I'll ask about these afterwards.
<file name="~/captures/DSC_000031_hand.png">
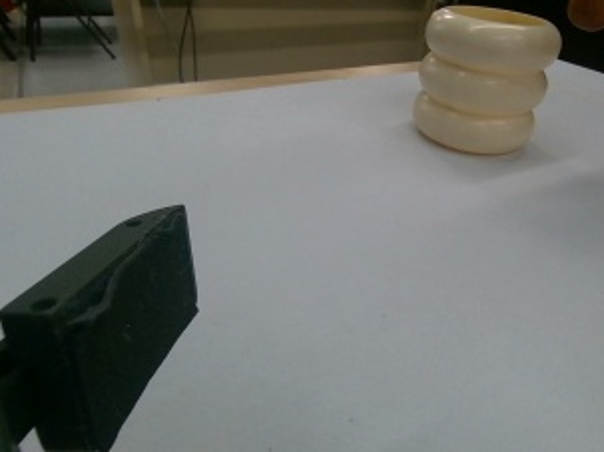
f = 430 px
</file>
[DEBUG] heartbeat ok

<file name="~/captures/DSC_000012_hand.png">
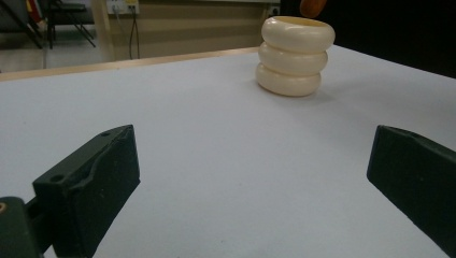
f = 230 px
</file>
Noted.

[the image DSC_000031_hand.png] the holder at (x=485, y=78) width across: 99 mm
